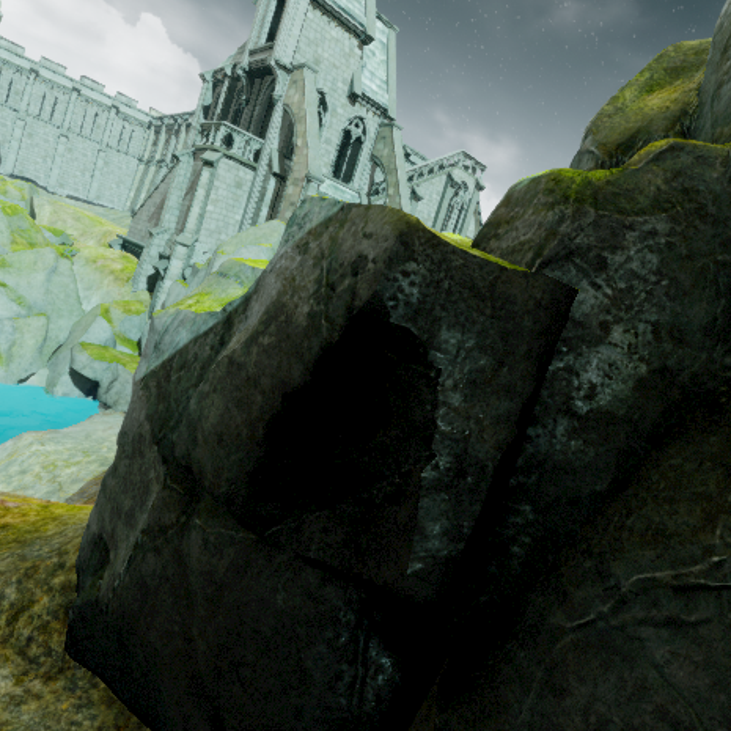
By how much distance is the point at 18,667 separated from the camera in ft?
16.6

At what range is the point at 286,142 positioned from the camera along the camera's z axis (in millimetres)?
27879

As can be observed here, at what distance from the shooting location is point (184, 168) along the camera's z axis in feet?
90.7

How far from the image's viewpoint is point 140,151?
55656mm

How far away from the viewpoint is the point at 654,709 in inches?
102

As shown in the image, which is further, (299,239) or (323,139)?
(323,139)

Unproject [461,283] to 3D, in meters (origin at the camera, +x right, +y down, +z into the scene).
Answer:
(0.55, -0.48, 2.84)

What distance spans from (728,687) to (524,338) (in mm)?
1868

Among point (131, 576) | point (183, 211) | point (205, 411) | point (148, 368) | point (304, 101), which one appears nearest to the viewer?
point (205, 411)

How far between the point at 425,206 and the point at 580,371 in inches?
1431

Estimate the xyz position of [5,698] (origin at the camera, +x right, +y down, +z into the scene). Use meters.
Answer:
(-3.19, 2.93, 4.79)

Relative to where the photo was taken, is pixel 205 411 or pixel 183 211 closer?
pixel 205 411

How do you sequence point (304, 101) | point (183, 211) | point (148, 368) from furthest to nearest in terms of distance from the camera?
point (183, 211)
point (304, 101)
point (148, 368)

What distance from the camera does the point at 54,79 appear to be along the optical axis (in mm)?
48566

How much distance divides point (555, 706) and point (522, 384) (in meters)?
1.80

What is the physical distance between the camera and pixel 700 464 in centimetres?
278

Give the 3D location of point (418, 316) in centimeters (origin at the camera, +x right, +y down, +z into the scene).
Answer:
(31, -29, 287)

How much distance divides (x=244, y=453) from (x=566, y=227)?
8.40ft

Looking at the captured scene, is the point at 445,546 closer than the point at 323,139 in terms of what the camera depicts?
Yes

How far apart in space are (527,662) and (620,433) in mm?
1472

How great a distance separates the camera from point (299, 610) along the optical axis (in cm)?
358

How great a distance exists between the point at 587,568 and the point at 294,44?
29.9 metres

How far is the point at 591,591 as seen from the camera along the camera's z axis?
2928mm
